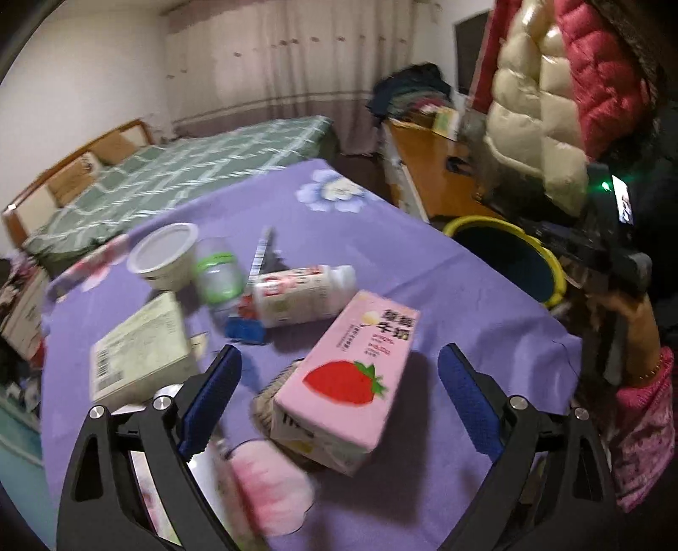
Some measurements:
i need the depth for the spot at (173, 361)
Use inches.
About 6.7 inches.
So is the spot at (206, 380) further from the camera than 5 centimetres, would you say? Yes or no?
Yes.
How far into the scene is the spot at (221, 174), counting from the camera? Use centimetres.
About 102.3 centimetres.
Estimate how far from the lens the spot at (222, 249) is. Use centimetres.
About 24.5 centimetres.
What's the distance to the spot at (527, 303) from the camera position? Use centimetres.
About 21.9 centimetres.
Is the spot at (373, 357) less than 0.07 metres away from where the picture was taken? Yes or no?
No.
